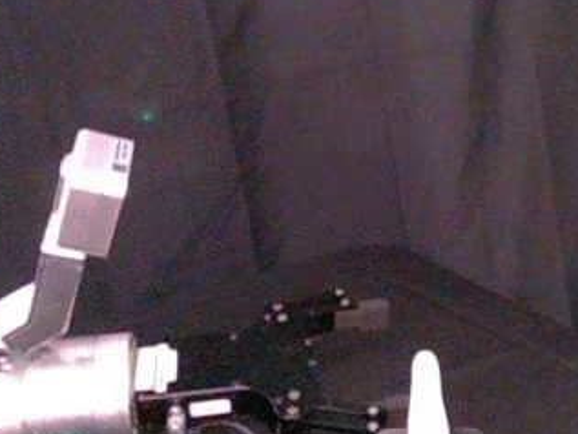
nearer the camera, point (443, 252) or point (495, 380): point (495, 380)
Euclidean point (443, 252)–point (526, 199): 0.126m
point (272, 197) → point (422, 225) length: 0.197m
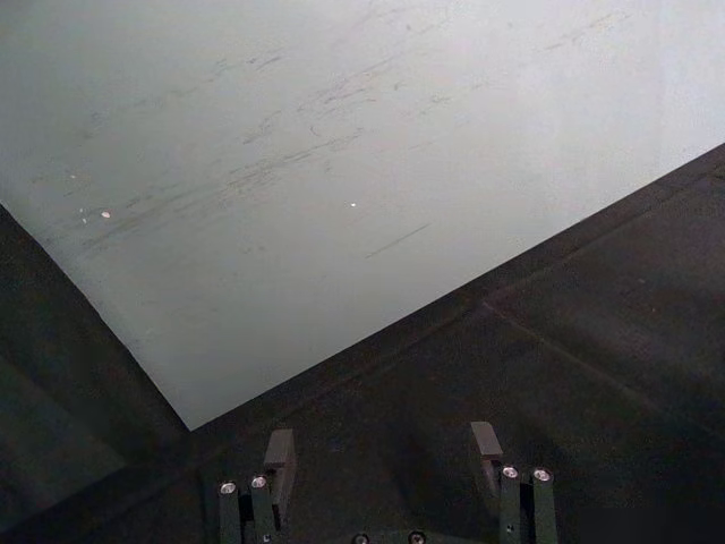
nearer the camera, point (320, 253) or point (480, 328): point (480, 328)
Euclidean point (527, 306)–point (178, 20): 0.541m
point (645, 269) → point (77, 85) length: 0.659m
